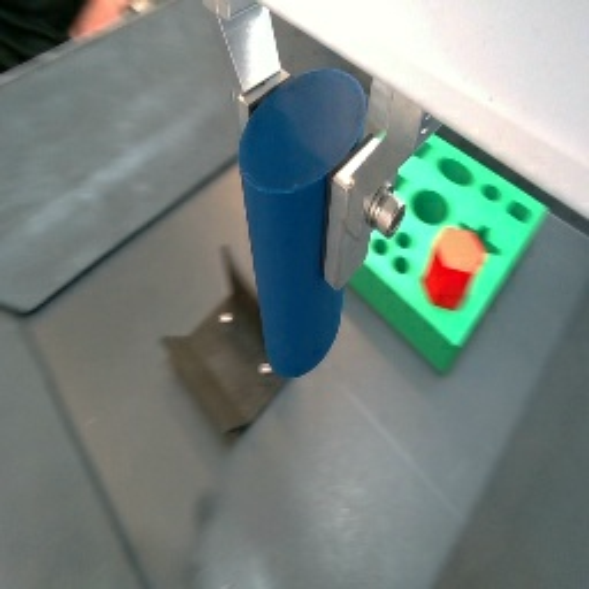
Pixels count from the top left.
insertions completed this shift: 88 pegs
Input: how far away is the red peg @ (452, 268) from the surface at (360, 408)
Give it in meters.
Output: 0.15 m
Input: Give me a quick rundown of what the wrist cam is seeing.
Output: The gripper's metal jaws are holding a blue oval cylinder upright over a grey work surface. Behind it is a green block with variously shaped holes and a red peg in it, and a dark angled bracket is fixed to the surface with two screws. Part of a person shows at the top left.
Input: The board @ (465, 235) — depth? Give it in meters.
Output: 0.38 m
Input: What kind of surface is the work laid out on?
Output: A flat, dull grey surface
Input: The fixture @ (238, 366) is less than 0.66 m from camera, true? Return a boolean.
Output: True
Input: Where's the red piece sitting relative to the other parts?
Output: It's in the green block with the holes.
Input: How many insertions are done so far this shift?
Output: 88 pegs have been inserted this shift.
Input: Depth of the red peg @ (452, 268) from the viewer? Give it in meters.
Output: 0.37 m
